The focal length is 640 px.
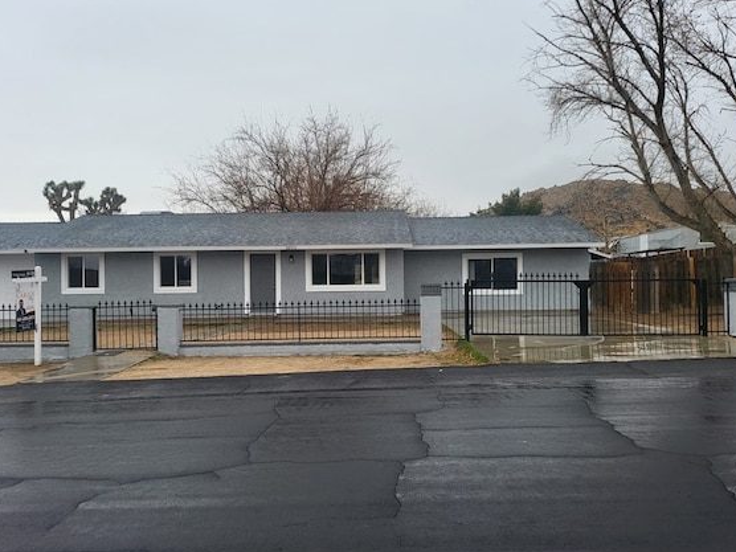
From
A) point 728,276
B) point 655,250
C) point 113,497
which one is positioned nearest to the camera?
point 113,497

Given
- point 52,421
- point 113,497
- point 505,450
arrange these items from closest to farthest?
point 113,497
point 505,450
point 52,421

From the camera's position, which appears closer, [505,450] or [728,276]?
[505,450]

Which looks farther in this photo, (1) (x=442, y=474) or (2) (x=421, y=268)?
(2) (x=421, y=268)

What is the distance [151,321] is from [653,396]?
1733 centimetres

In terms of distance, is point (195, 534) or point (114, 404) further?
point (114, 404)

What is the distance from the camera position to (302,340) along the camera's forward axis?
48.3ft

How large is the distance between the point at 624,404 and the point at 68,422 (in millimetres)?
7307

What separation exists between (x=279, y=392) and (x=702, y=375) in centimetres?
683

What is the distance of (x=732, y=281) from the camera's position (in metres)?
15.3

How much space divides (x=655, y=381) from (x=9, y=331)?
1803 cm

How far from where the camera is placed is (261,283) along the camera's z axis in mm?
22930

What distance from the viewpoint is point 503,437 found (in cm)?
696

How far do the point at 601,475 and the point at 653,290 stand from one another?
18.5 m

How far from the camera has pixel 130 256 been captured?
22.9 m

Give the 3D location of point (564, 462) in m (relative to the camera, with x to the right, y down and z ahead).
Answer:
(1.81, 1.72, 5.98)

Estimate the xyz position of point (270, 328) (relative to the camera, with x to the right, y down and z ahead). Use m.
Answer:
(-2.93, 1.59, 19.26)

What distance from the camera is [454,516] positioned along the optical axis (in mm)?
4706

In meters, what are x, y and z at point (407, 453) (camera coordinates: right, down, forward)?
(0.39, 1.76, 6.41)

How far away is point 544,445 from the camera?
21.6 ft

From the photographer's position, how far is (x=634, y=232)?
2794 inches

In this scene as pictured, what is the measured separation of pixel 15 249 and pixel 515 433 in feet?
71.1

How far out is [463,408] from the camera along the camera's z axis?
28.1ft
